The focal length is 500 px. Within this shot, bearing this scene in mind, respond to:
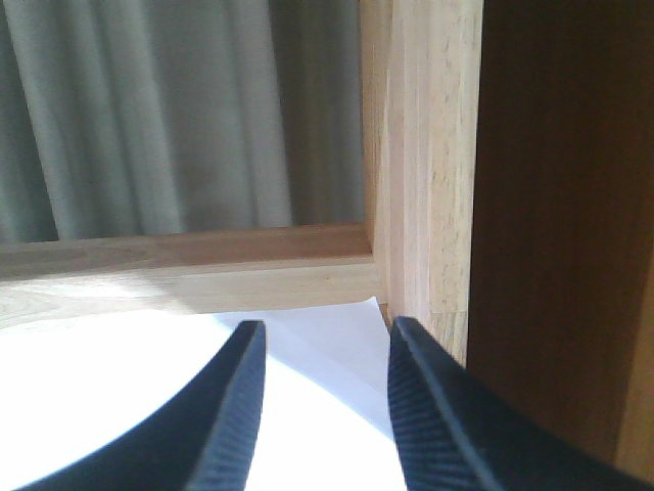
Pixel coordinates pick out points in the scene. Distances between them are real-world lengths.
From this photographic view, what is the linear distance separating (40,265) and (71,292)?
0.254ft

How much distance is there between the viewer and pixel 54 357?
0.314 m

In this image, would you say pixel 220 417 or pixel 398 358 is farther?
pixel 398 358

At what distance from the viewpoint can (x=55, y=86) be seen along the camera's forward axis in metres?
0.560

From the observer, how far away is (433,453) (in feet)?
0.279

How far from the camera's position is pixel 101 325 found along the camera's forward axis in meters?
0.346

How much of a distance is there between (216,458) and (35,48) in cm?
59.5

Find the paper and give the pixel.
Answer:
(154, 389)

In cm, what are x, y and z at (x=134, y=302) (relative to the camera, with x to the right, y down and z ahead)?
(-14.1, 5.4, 37.8)

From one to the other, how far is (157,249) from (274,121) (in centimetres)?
20.8

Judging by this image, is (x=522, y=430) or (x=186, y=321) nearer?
(x=522, y=430)

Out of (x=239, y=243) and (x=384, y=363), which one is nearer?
(x=384, y=363)

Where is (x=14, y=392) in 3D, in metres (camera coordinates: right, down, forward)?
(-0.190, 0.100, 0.314)

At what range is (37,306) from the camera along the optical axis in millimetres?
380

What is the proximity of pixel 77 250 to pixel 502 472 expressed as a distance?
19.43 inches

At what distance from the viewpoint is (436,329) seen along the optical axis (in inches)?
9.42

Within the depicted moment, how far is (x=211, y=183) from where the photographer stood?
2.001 feet

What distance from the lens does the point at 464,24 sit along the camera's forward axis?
187 millimetres
